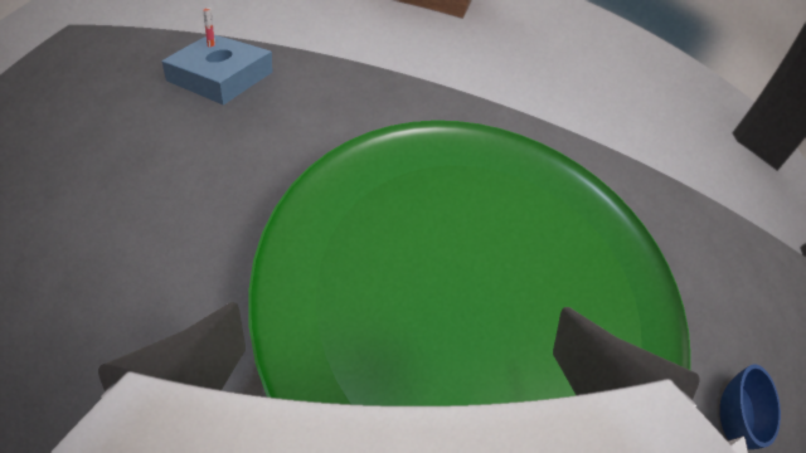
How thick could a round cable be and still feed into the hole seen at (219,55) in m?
0.021 metres
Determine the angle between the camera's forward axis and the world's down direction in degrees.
38°
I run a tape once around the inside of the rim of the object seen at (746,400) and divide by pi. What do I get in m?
0.048 metres
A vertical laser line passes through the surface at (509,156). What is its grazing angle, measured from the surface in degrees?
68°
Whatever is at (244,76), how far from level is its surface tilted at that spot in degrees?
89°
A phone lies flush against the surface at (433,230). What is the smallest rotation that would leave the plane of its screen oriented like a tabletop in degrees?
0°
